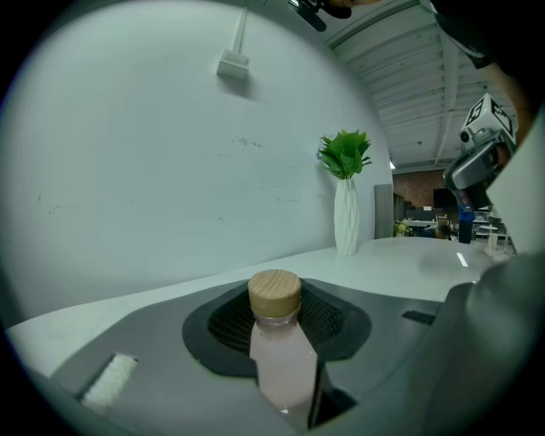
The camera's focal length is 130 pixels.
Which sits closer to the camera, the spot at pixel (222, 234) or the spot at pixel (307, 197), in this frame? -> The spot at pixel (222, 234).
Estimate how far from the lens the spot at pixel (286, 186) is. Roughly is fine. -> 36 cm.
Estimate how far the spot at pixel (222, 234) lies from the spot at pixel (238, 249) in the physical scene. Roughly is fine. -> 5 cm.
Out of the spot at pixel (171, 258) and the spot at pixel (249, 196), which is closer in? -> The spot at pixel (171, 258).
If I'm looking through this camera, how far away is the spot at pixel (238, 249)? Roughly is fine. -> 29 cm.
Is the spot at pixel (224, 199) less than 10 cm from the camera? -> Nope.
